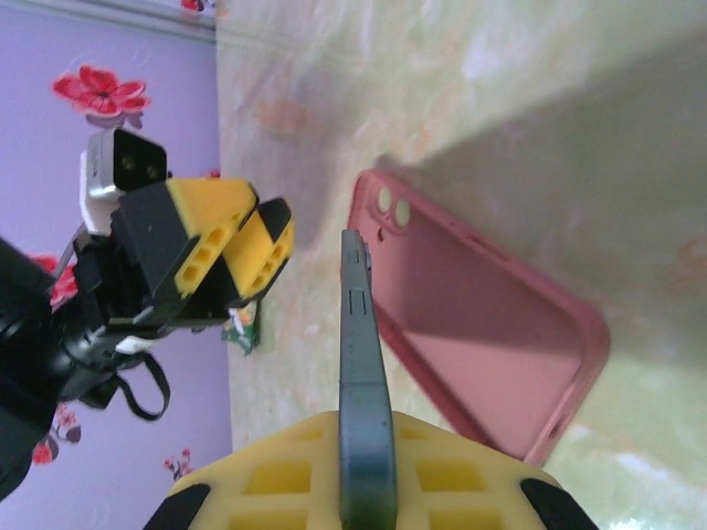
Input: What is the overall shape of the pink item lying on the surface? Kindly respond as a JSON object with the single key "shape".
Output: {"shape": "rounded rectangle"}
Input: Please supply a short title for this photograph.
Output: Robotic Grippers at a Marbled Table
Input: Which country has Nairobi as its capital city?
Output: Kenya
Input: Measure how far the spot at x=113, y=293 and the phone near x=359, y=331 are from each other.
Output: 7.3 inches
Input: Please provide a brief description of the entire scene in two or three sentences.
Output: A gripper with yellow fingers holds a slim grey device, seen edge-on, above a pale marble-patterned surface on which a pink phone case lies. To the left, another robotic arm with a black and yellow gripper is visible. Behind it is a purple wall decorated with red flowers.
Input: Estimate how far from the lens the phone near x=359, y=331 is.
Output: 3.4 inches
